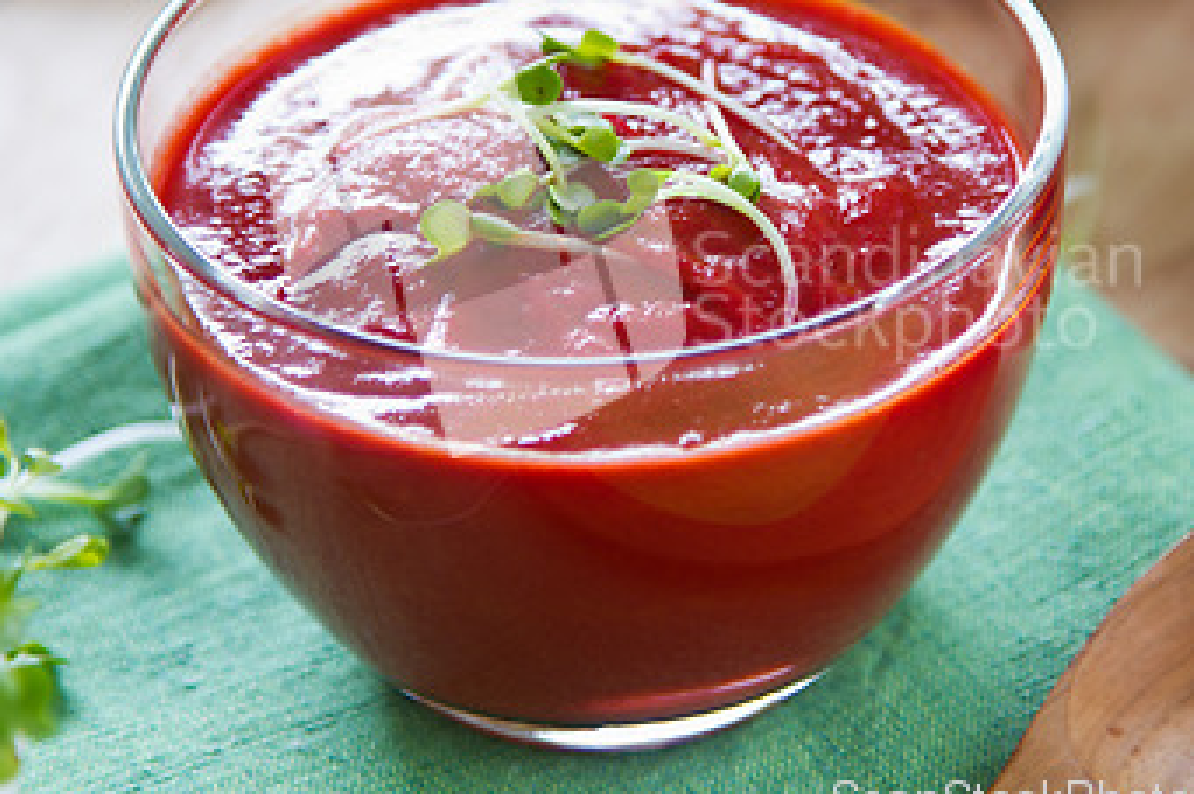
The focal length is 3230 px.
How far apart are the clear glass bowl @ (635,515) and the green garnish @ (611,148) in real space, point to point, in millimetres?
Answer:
45
